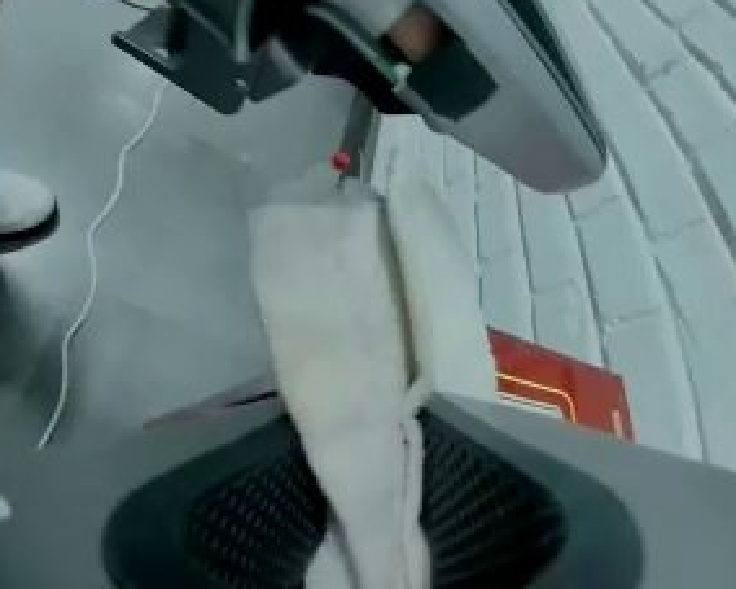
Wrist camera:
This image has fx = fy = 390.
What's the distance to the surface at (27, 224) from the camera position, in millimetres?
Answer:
471 millimetres
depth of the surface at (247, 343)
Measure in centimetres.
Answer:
66.9 centimetres
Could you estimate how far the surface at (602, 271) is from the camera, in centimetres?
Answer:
32.6 centimetres
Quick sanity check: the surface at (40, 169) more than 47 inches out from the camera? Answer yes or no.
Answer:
no
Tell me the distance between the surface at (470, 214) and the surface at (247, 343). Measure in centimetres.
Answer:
42.5 centimetres
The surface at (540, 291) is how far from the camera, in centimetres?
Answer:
38.1 centimetres
